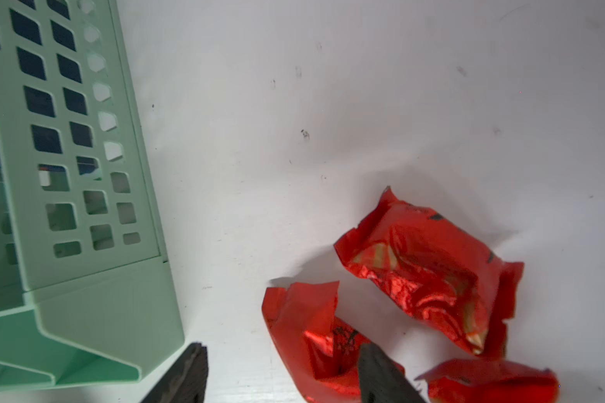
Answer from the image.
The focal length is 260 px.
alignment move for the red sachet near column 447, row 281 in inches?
2.9 in right, 0.5 in up
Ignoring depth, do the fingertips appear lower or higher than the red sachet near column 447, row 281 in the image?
lower
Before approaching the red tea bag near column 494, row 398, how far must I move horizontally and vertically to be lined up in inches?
3.6 in right, 1.1 in down
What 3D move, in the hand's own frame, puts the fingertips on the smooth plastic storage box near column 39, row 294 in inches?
4.4 in left, 0.0 in up, 1.1 in forward
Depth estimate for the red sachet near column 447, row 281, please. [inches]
roughly 4.5 in
